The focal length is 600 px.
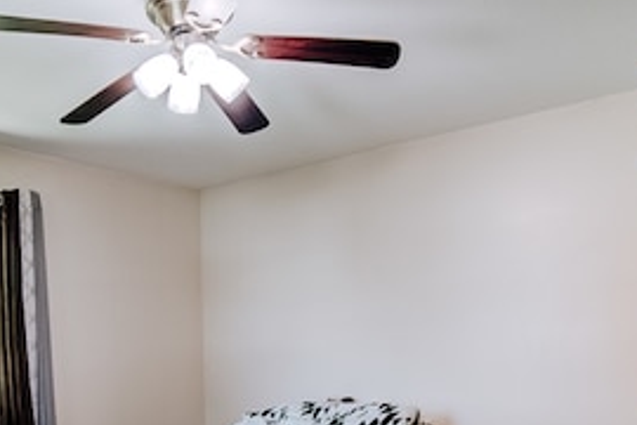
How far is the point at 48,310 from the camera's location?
3.30 m

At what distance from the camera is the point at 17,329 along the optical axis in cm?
301

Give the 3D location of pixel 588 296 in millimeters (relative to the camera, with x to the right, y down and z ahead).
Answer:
(1273, 442, 3152)

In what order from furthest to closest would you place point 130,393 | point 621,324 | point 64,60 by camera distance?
point 130,393 > point 621,324 > point 64,60

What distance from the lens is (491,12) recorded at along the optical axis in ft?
7.73

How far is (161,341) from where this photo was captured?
403 centimetres

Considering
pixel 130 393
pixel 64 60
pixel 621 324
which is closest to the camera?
pixel 64 60

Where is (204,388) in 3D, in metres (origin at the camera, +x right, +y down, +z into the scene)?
(-0.88, 1.34, 4.29)

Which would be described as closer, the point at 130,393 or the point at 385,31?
the point at 385,31

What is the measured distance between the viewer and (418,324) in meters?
3.53

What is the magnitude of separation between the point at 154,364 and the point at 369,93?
7.59 ft

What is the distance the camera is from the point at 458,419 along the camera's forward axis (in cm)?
334

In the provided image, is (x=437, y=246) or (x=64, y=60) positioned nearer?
(x=64, y=60)

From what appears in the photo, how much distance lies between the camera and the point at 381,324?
3.64m

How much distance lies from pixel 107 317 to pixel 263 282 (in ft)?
3.61

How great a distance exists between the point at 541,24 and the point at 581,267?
1289 millimetres

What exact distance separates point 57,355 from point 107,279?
0.61m

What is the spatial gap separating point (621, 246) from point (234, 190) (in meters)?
2.43

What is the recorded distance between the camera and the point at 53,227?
348cm

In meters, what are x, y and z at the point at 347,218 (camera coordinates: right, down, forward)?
(0.15, 0.07, 3.88)

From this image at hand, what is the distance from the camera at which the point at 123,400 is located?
3.68 m

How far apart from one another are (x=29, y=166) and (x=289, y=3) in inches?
83.1

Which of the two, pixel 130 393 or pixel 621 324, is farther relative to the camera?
pixel 130 393
